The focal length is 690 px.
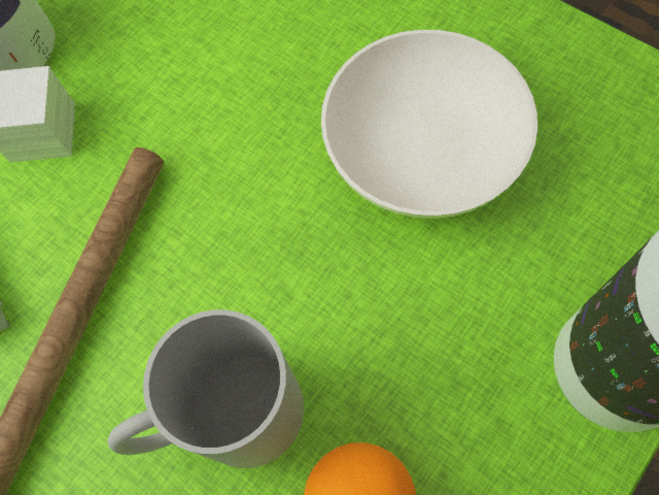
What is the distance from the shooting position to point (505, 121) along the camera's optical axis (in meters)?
0.516

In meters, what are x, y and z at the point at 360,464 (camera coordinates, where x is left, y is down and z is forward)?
(-0.018, 0.124, 0.393)

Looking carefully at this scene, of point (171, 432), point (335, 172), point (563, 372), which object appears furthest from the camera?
point (335, 172)

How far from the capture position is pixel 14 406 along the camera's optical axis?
449 mm

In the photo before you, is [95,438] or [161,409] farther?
[95,438]

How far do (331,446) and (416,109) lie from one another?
0.263 meters

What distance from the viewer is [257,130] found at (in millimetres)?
545

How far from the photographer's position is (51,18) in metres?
0.598

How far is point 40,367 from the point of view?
1.501ft

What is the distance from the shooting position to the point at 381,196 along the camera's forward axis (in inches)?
19.68

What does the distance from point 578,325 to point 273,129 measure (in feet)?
0.895

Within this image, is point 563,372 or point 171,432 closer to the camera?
point 171,432

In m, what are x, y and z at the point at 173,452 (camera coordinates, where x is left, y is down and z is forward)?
(0.104, 0.136, 0.458)

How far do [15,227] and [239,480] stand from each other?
0.258 metres

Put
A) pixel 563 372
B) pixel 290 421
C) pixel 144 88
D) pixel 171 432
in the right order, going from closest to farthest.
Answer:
pixel 171 432 → pixel 290 421 → pixel 563 372 → pixel 144 88

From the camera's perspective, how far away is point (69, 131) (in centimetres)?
54.6

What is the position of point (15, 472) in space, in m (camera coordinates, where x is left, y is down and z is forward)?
(0.205, 0.147, 0.448)

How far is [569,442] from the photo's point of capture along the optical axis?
1.464 feet

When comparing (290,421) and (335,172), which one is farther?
(335,172)

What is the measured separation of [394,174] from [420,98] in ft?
0.231

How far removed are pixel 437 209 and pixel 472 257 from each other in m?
0.043

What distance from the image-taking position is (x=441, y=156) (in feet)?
1.717

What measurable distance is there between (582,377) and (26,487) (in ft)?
1.198
